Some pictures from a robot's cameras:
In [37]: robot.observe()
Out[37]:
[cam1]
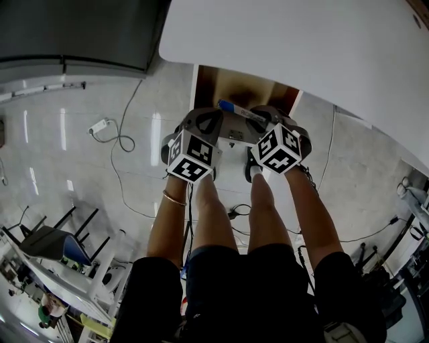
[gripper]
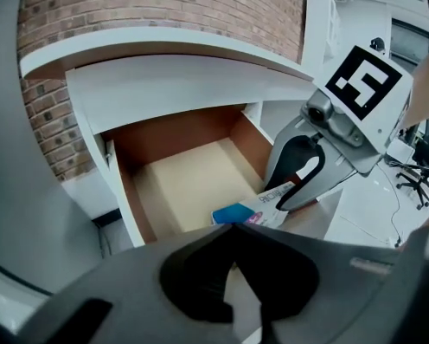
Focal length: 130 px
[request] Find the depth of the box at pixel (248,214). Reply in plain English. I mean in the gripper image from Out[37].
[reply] I'd say 5.5 inches.
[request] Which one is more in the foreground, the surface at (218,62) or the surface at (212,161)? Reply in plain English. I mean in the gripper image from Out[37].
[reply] That's the surface at (218,62).
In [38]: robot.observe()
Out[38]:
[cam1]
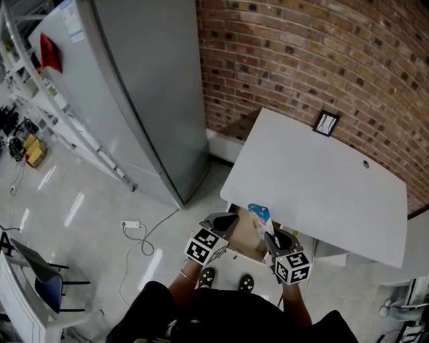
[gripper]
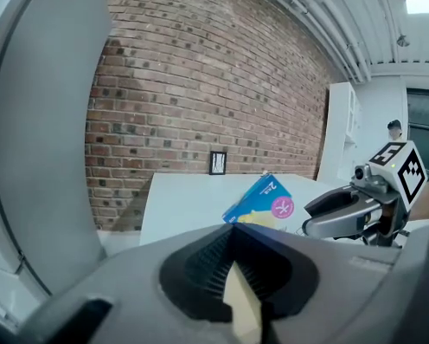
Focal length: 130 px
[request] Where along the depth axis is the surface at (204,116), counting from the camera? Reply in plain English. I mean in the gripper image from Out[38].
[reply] That's 29.5 inches.
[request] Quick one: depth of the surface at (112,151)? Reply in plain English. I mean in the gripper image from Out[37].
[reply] That's 6.9 inches.
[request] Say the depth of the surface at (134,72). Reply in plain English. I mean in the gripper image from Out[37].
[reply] 4.6 inches or so.
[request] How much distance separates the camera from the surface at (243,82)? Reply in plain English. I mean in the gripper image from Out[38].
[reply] About 30.2 inches.
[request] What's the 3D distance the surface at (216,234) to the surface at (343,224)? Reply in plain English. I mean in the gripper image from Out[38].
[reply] About 5.9 inches.
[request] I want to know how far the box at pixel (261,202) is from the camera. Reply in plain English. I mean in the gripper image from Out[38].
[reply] Estimated at 6.5 inches.
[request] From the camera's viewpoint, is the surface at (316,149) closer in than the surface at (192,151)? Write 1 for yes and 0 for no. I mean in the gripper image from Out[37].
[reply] 1
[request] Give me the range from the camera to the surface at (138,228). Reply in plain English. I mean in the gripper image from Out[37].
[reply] Approximately 5.7 inches.
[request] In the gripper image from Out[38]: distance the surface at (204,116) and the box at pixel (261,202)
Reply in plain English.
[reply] I get 27.8 inches.
